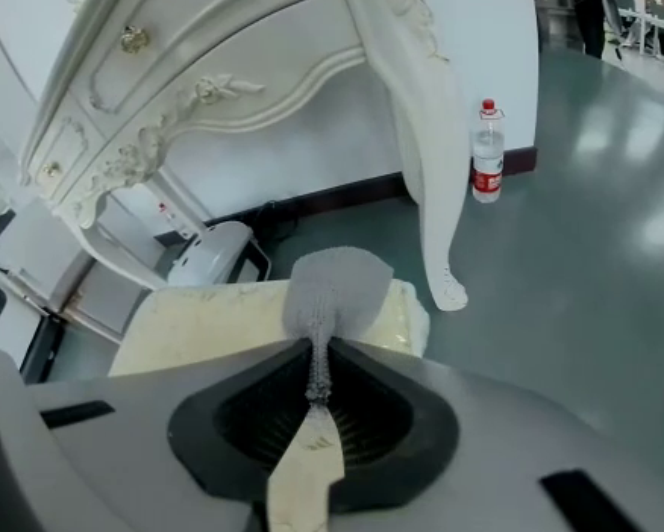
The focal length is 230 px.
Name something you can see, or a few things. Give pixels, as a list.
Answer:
- cloth (329, 287)

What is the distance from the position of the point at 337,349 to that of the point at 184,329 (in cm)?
17.5

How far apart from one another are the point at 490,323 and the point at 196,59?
0.69 meters

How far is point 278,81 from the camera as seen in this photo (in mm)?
162

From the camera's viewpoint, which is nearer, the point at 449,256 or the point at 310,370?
the point at 310,370

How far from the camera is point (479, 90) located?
45.0 centimetres

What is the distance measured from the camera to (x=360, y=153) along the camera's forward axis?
679 mm

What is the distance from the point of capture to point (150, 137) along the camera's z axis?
226 millimetres

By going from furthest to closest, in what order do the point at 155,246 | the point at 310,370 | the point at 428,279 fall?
the point at 155,246
the point at 428,279
the point at 310,370

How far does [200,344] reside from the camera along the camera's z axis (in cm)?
18.4

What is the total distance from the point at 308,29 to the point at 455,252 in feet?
2.03

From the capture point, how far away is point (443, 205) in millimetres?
274

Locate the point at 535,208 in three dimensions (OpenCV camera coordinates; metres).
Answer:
(0.635, -0.150, 0.560)

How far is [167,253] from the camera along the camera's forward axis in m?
1.17

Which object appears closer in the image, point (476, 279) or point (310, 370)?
point (310, 370)

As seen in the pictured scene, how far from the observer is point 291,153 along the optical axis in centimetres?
69.5

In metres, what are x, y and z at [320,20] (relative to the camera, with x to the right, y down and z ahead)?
(-0.008, -0.203, 0.125)

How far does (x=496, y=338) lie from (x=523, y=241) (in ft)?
0.95
